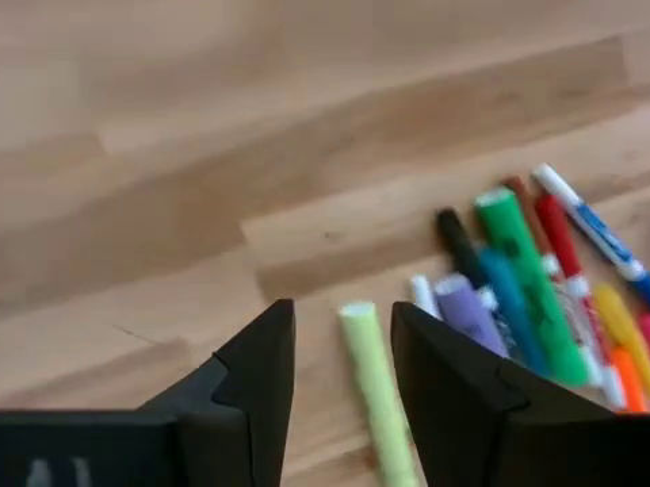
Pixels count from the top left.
Work out how much the end effector should move sideways and vertically to point at the yellow-green marker at [378, 392].
Jog 2.4 cm to the right and 8.8 cm down.
Ignoring left-right and up-down, how far ahead of the fingers along the gripper's axis is the yellow-green marker at [378, 392]?
8.5 cm from the fingertips.
